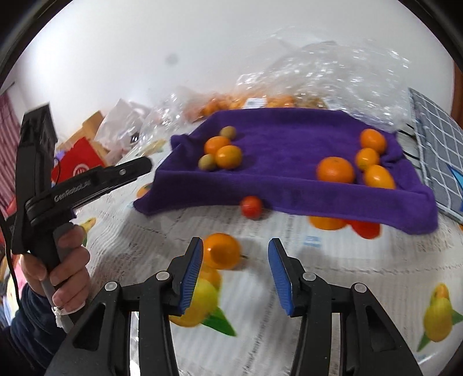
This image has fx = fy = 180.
For a 0.43 inches opening, is the small red fruit seen at (251, 204) narrow enough? Reply YES or NO. NO
Estimate how far from the lens the small red fruit seen at (251, 204) is. Round it. Use a full sentence. Along the camera's viewing axis, the small red fruit seen at (251, 204) is 7 inches out.
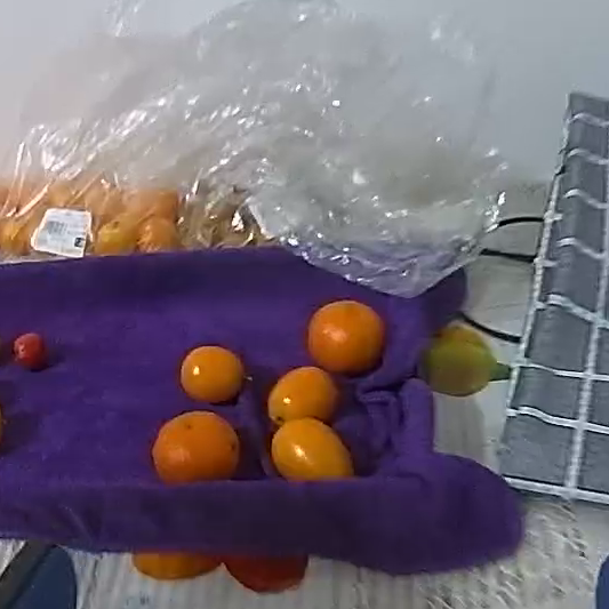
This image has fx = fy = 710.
For a 0.9 inches opening, is the orange seen at (345, 335) narrow enough? Reply YES or NO. NO
Estimate how far from the lens the orange seen at (345, 335) is. Round it. Use a full sentence. Along the camera's viewing axis, the orange seen at (345, 335) is 15 inches out.
